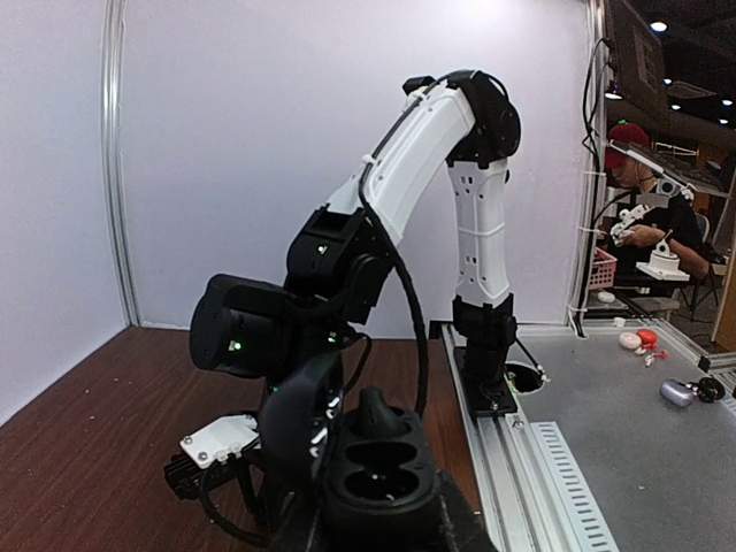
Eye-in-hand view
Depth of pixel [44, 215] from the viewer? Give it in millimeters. 525 millimeters
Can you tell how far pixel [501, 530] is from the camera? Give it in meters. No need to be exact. 0.32 meters
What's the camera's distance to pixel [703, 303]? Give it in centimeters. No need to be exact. 293 centimeters
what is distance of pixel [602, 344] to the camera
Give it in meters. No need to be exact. 0.69 meters
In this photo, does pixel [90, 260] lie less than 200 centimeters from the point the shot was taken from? Yes
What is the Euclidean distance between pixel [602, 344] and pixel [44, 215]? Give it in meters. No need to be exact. 1.11 meters
